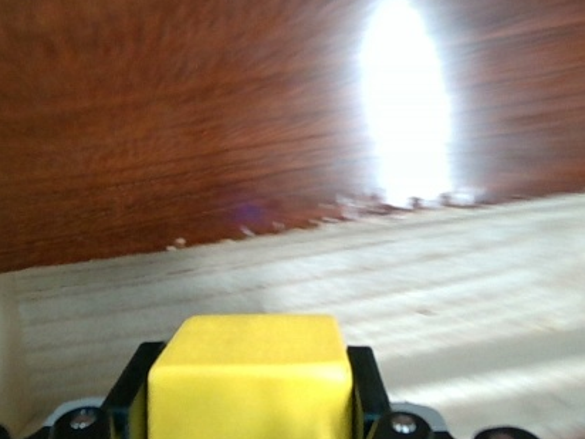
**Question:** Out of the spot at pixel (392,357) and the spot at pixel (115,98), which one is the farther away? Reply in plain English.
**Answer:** The spot at pixel (392,357) is deeper.

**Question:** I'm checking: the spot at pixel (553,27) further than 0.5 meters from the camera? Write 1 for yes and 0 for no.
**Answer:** 0

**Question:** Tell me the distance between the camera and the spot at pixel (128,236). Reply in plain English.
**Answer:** Around 0.221 meters.

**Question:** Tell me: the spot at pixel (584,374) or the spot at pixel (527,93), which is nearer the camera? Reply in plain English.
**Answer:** The spot at pixel (527,93) is closer to the camera.

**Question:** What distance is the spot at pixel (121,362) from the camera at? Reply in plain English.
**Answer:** Depth: 0.313 meters.

